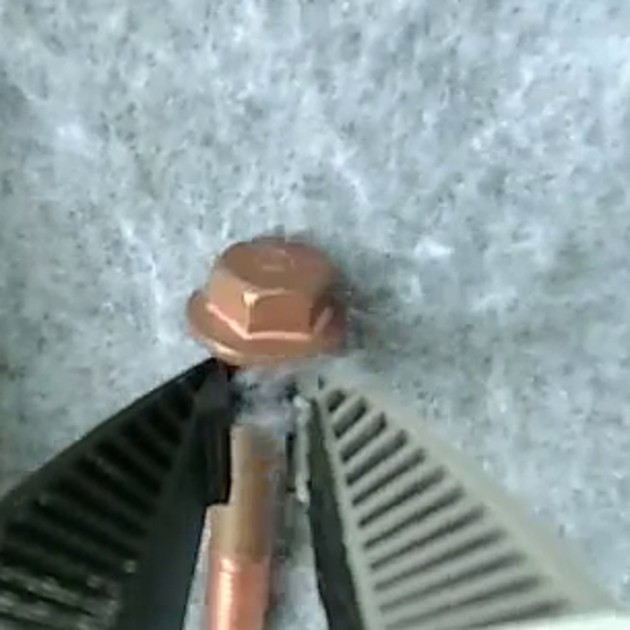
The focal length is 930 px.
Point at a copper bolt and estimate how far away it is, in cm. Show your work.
Position in the image: (265, 308)
Endpoints: (189, 313), (333, 289)
Size in the image = √((333 - 189)² + (313 - 289)²) = 146 px
Physical size ≈ 1.9 cm
Distance = focal length × physical size / size in the image = 930 × 1.9 / 146 = 12.1 cm
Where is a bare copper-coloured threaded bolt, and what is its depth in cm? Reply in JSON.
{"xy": [240, 521], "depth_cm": 12.8}
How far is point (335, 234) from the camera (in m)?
0.12
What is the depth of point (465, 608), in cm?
8.4
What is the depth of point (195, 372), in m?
0.12
